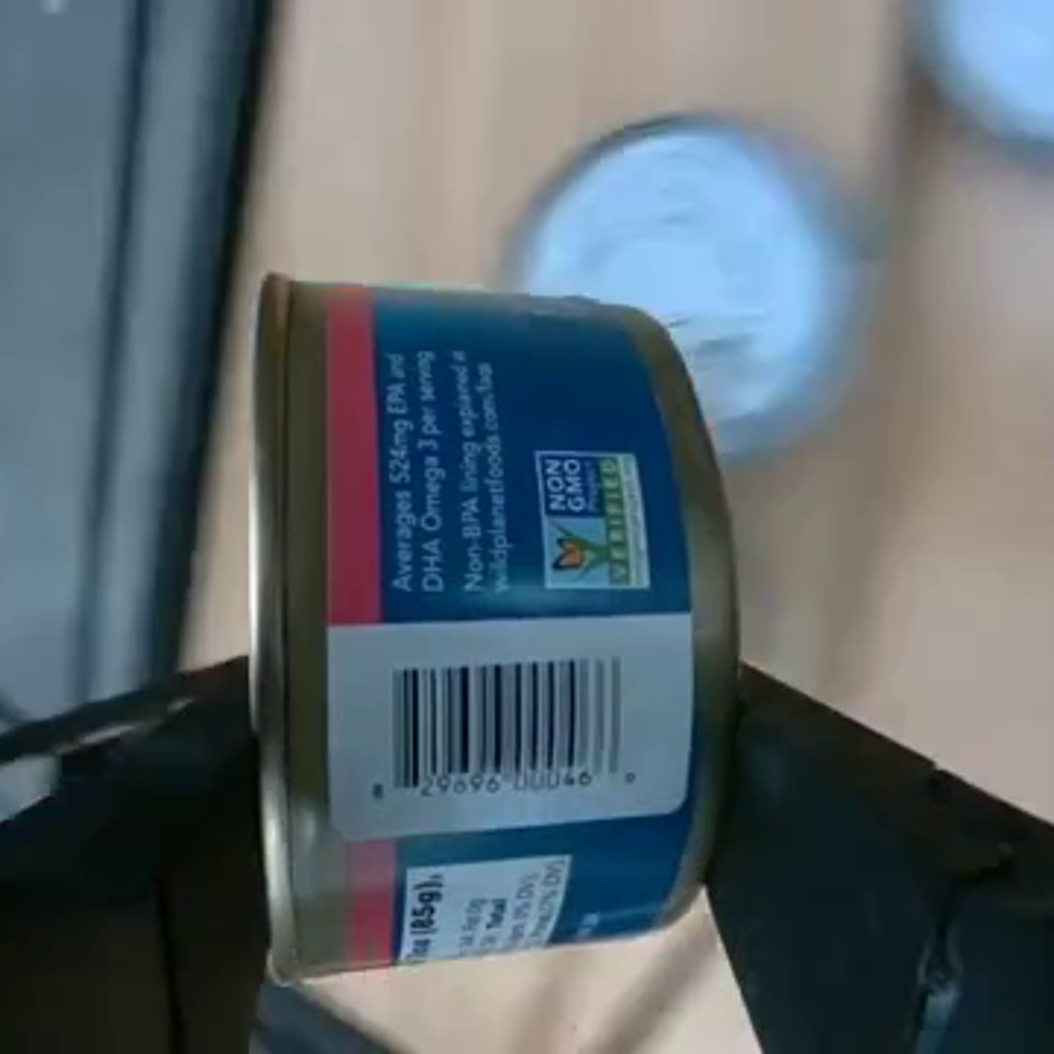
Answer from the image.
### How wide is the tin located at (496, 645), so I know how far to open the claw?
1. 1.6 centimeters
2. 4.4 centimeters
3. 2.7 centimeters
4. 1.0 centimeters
2. 4.4 centimeters

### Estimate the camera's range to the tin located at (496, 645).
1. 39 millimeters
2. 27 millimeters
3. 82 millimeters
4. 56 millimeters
3. 82 millimeters

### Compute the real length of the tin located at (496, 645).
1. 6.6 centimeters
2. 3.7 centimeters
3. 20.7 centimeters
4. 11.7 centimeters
1. 6.6 centimeters

